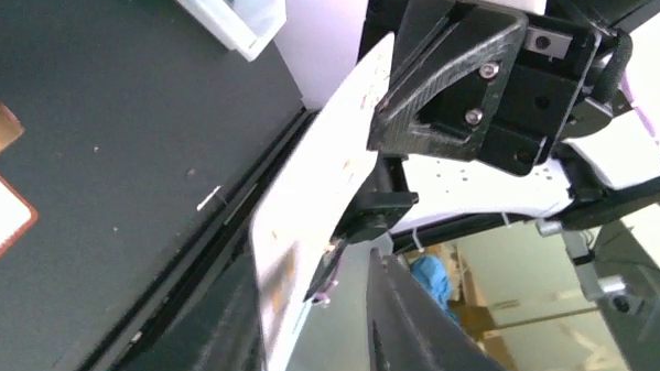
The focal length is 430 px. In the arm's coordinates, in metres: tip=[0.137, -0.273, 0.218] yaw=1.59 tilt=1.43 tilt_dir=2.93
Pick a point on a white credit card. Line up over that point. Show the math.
White credit card: at (299, 211)
Spot straight below the gripper: (287, 284)
Offset right in the image ≈ -0.006 m, ignoring height (the point only appears right of the landing spot because of the viewpoint)
Offset up in the image ≈ 0.015 m
Image right, in the arm's axes = (cos(yaw), sin(yaw)) = (cos(1.59), sin(1.59)) = (-0.019, 1.000)
Image up, in the arm's axes = (-sin(yaw), cos(yaw)) = (-1.000, -0.019)
Move = offset right * image right + offset up * image up = -0.006 * (-0.019, 1.000) + 0.015 * (-1.000, -0.019) = (-0.015, -0.006) m
Target = tip + move = (0.137, -0.273) + (-0.015, -0.006) = (0.122, -0.279) m
Distance to move = sqrt((-0.015)^2 + (-0.006)^2) = 0.016 m
Lined up before moving (within 0.02 m)? 0.016 < 0.02, so yes
